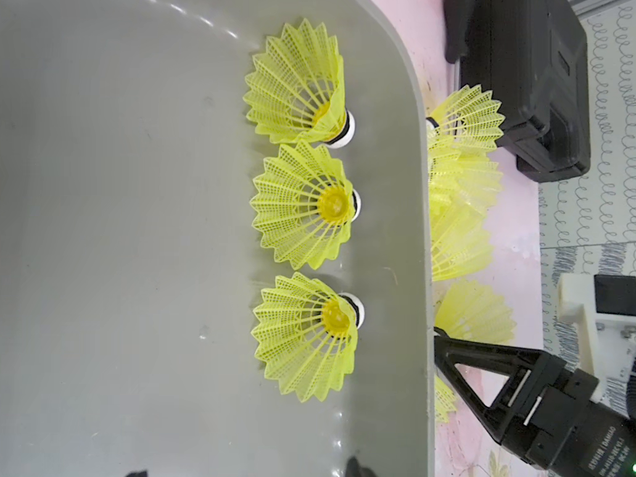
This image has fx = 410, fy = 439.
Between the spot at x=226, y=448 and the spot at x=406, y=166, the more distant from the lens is the spot at x=406, y=166.
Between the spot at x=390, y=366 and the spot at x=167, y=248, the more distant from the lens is the spot at x=390, y=366.
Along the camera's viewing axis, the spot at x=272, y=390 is 24.4 cm out.
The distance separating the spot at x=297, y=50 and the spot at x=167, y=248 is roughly 13.0 cm.
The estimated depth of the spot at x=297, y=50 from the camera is 24.4 cm.
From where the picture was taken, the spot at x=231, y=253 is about 22.9 cm away.
